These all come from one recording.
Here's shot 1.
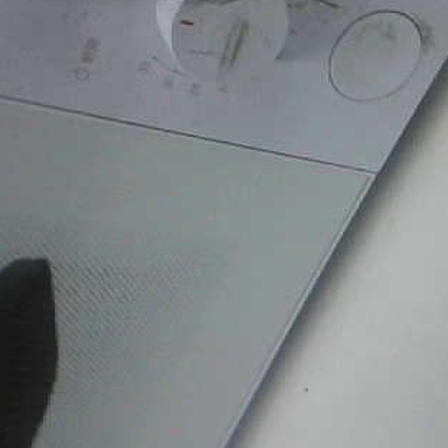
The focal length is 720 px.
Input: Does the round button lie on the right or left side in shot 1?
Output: right
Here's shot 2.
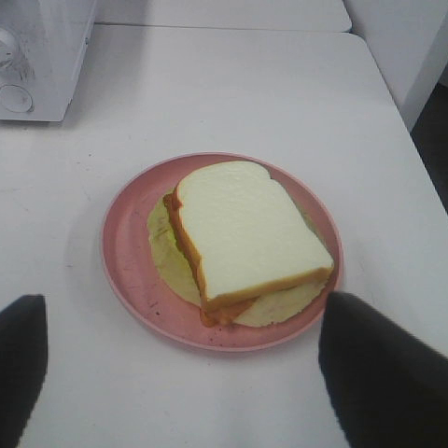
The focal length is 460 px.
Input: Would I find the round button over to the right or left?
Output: left
